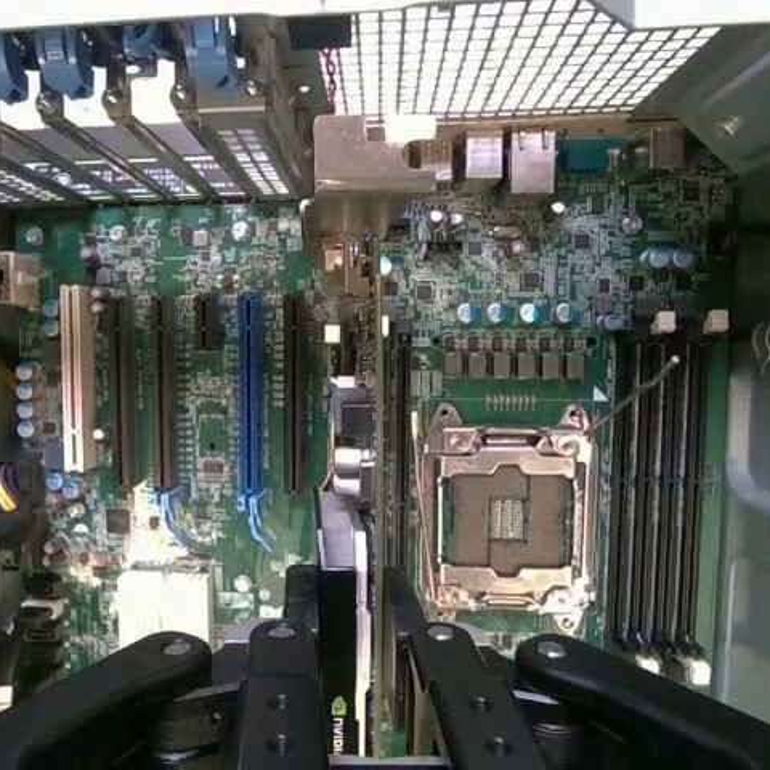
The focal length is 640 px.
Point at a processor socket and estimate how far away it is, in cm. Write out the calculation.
Location: (510, 490)
Edges: (507, 607), (510, 428)
Size in the image = sqrt((510 - 507)^2 + (607 - 428)^2) = 179 px
Physical size: about 8.0 cm
Distance from the camera = focal length * physical size / size in the image = 640 * 8.0 / 179 = 28.6 cm
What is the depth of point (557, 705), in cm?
10.3
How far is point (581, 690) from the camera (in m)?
0.100
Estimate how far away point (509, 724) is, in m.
0.081
